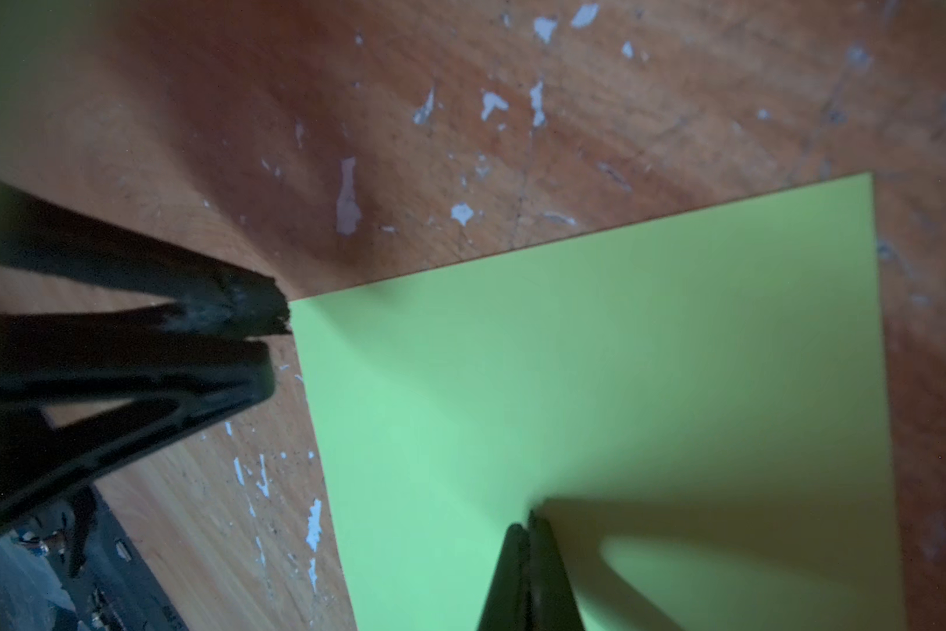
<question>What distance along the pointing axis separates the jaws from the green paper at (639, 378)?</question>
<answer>0.2 inches</answer>
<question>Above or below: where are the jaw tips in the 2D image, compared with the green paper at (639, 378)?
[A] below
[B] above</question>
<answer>A</answer>
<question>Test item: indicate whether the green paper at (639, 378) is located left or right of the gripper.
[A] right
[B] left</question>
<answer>A</answer>
